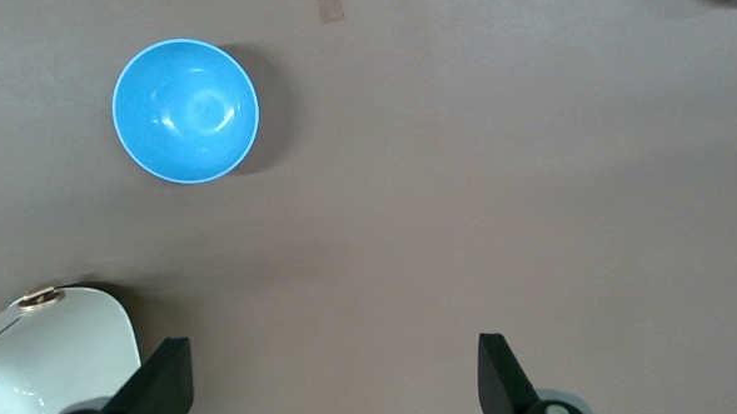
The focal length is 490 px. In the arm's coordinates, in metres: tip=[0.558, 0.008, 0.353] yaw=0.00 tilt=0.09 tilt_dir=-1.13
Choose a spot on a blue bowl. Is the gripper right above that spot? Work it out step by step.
Blue bowl: pixel (184, 99)
Where the gripper would land: (345, 162)
Offset right in the picture ≈ -0.161 m
Offset up in the picture ≈ 0.072 m
Picture right, in the arm's axes = (cos(yaw), sin(yaw)) = (cos(0.00), sin(0.00)) = (1.000, 0.000)
Picture up, in the arm's axes = (-sin(yaw), cos(yaw)) = (0.000, 1.000)
Move = offset right × picture right + offset up × picture up = -0.161 × (1.000, 0.000) + 0.072 × (0.000, 1.000) = (-0.161, 0.072) m
New position = tip + move = (0.558, 0.008) + (-0.161, 0.072) = (0.397, 0.080) m
Length of the move = √((-0.161)² + 0.072²) = 0.176 m
Lined up (within 0.02 m)? 0.176 ≥ 0.02, so no
